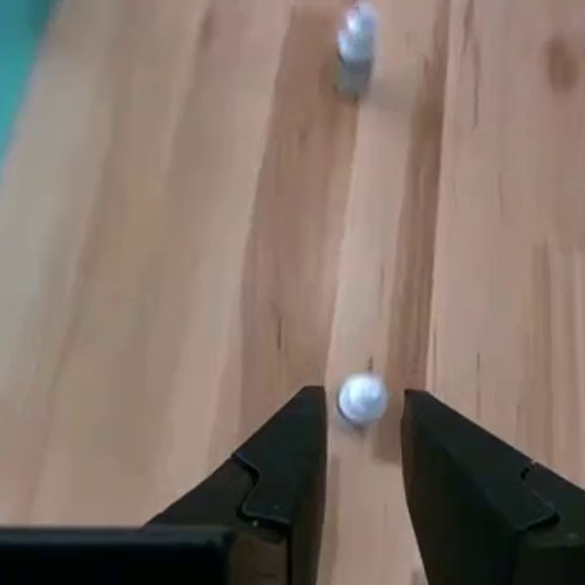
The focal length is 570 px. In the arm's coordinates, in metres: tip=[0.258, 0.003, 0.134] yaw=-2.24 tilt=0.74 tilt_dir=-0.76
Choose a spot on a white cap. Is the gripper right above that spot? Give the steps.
White cap: pixel (362, 399)
Where the gripper would land: (321, 485)
Error right in the picture ≈ 0.012 m
Error up in the picture ≈ 0.026 m
Picture right, in the arm's axes = (cos(yaw), sin(yaw)) = (cos(-2.24), sin(-2.24)) = (-0.620, -0.784)
Picture up, in the arm's axes = (-sin(yaw), cos(yaw)) = (0.784, -0.620)
Move = error right × picture right + error up × picture up = 0.012 × (-0.620, -0.784) + 0.026 × (0.784, -0.620) = (0.013, -0.026) m
Goal = tip + move = (0.258, 0.003) + (0.013, -0.026) = (0.271, -0.023) m
Distance to move = √(0.013² + (-0.026)²) = 0.029 m
Lined up (within 0.02 m)? 0.029 ≥ 0.02, so no
